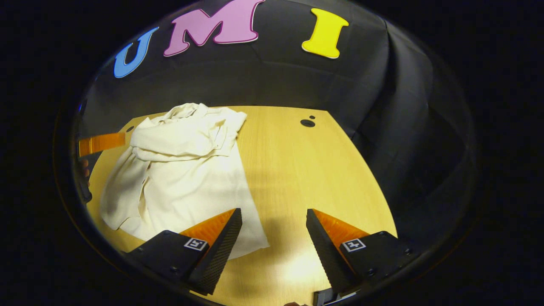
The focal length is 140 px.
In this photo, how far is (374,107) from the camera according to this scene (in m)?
0.532

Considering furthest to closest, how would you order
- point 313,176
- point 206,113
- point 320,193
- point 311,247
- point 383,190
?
point 383,190 → point 206,113 → point 313,176 → point 320,193 → point 311,247

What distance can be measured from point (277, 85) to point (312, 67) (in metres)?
0.169

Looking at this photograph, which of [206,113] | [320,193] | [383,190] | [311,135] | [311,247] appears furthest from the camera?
[383,190]

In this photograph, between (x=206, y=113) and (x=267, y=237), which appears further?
(x=206, y=113)

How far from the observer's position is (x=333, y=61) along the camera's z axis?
0.379 meters

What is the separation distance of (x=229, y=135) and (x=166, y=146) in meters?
0.180

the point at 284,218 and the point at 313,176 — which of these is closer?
the point at 284,218

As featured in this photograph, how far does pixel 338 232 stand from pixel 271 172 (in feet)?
0.699

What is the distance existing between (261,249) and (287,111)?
540mm

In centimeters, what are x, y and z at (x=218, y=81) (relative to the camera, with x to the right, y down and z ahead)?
(-21.3, -32.9, 42.1)

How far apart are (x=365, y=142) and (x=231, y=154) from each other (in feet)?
2.258

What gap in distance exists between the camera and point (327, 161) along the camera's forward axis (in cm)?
32.9

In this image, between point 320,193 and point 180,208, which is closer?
point 180,208

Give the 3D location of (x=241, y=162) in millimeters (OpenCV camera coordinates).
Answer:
(-70, 16, 294)

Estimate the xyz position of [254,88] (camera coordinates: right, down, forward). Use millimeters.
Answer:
(-73, -307, 476)

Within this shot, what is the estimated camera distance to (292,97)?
0.530 m

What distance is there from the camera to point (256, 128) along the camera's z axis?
415 mm

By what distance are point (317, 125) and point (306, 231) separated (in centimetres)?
40.6

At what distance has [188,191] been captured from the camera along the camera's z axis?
0.722 ft

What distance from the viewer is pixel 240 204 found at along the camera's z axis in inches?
8.74

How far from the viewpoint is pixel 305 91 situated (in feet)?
1.657

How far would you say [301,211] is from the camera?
8.84 inches
